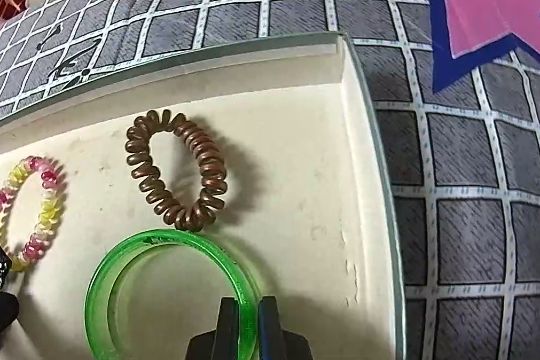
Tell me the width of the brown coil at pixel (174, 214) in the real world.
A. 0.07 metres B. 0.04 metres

B. 0.04 metres

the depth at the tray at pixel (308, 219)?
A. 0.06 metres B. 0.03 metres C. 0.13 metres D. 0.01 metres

C. 0.13 metres

